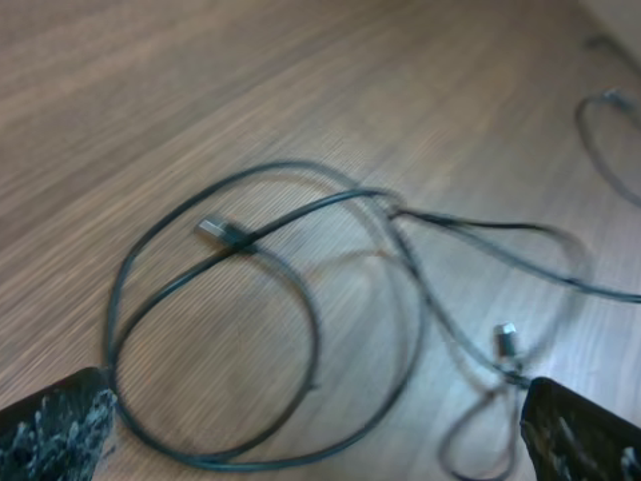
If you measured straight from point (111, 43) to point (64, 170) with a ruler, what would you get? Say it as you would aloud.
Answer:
Ninety-six millimetres.
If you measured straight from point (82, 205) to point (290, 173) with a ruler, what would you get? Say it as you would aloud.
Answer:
One hundred twenty-six millimetres.
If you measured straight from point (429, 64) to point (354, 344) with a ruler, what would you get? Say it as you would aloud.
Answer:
Two hundred ninety-one millimetres.
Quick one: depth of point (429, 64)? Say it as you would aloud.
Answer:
Four hundred fifteen millimetres.
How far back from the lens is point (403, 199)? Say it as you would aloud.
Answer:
Three hundred twenty-seven millimetres.
